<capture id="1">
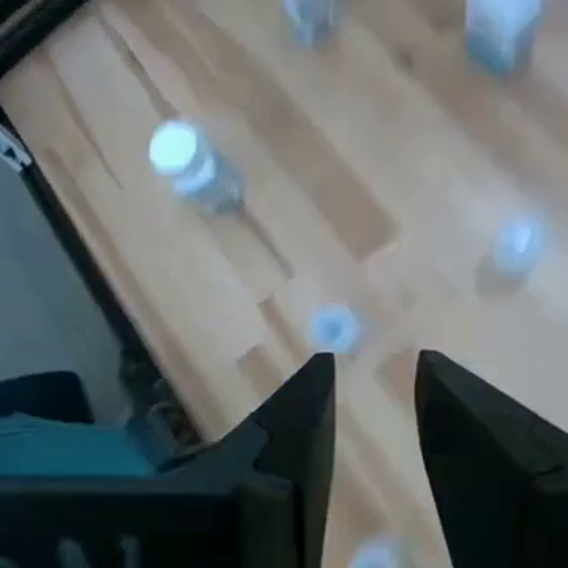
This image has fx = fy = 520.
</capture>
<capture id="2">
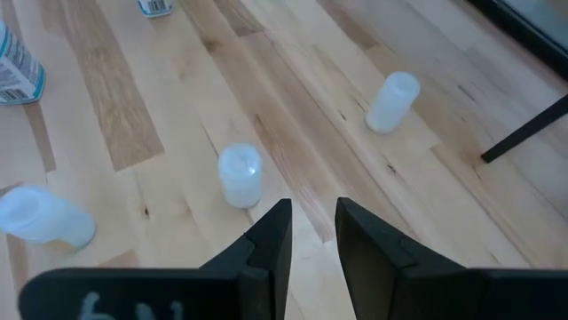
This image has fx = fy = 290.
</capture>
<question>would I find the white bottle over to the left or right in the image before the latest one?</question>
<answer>left</answer>
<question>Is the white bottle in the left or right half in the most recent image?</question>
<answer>right</answer>
